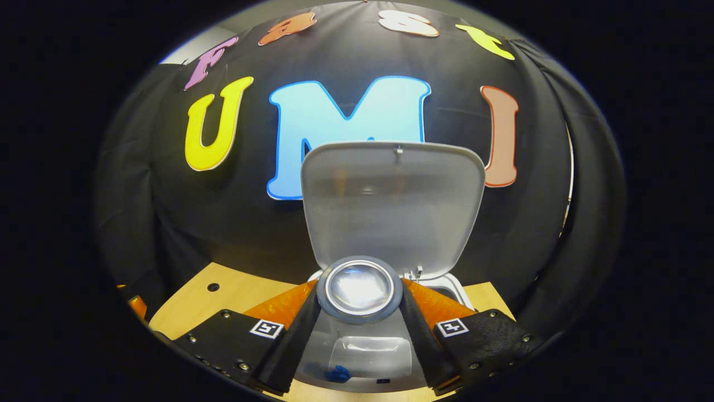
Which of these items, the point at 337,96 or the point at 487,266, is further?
the point at 487,266

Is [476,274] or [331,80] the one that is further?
[476,274]

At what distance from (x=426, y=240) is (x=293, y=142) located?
316mm

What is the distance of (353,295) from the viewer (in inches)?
4.42

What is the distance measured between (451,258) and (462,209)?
0.08 meters

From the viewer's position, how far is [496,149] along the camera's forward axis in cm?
31.0

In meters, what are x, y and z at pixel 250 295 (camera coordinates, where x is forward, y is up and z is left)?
(0.437, -0.331, 0.354)

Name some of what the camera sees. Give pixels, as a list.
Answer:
- open bin (385, 357)

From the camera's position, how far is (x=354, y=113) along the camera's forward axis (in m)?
0.30

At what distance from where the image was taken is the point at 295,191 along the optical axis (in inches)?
13.89

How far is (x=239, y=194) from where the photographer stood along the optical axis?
1.280 ft

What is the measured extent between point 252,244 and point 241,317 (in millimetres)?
464

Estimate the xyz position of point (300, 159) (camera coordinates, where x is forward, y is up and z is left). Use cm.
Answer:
(33.4, 10.7, 11.7)

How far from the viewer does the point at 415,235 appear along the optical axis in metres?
0.19

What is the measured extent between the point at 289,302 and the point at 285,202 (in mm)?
321

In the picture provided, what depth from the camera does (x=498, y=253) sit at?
0.43 metres

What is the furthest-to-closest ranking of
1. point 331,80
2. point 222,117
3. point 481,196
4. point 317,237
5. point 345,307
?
1. point 222,117
2. point 331,80
3. point 317,237
4. point 481,196
5. point 345,307

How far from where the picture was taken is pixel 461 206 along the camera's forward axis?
164mm
